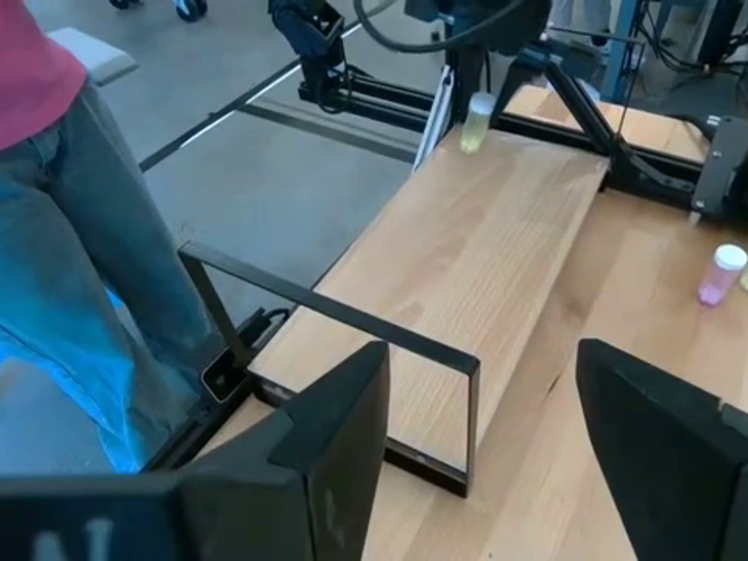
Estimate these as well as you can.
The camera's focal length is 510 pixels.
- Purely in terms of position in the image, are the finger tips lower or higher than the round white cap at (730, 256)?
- lower
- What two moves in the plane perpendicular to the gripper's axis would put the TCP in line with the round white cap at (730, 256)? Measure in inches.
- right: 9.8 inches, down: 3.4 inches
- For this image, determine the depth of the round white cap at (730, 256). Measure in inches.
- about 18.0 inches
